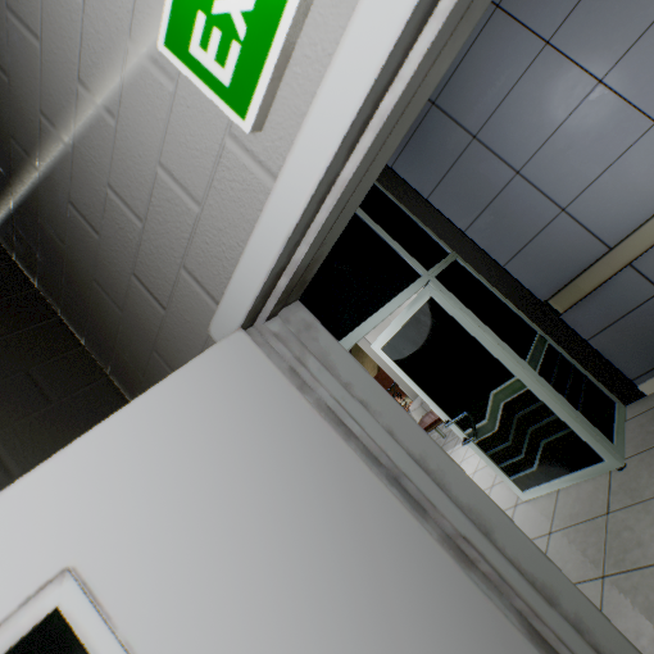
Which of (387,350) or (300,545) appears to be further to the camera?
(387,350)

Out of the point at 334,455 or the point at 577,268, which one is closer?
the point at 334,455

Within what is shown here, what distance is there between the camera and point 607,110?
287 centimetres

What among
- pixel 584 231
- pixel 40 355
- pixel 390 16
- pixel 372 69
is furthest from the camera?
pixel 584 231

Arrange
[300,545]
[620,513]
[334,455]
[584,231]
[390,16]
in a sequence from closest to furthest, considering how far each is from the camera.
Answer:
[390,16]
[300,545]
[334,455]
[620,513]
[584,231]

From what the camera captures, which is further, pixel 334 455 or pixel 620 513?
pixel 620 513

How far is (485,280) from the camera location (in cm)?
390

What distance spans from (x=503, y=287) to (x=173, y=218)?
11.5ft

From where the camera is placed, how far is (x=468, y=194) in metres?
3.68

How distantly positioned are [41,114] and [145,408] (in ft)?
3.24

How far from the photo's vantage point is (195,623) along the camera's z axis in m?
0.71

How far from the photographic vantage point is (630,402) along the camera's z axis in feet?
11.9

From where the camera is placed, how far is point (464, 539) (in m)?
0.95

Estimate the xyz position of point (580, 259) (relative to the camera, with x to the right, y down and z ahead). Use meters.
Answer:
(2.15, -0.58, 3.39)

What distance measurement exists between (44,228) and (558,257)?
364 centimetres

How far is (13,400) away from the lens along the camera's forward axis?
4.81ft

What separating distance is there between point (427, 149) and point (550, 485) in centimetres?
316

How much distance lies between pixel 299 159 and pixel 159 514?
0.68 metres

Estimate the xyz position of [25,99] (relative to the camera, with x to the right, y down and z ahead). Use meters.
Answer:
(-0.90, -0.69, 1.21)

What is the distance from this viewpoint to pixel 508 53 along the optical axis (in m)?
3.05

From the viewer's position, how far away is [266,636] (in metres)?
0.73

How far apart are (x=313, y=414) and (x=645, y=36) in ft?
11.5

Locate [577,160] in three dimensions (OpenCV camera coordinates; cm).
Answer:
(199, -132, 310)
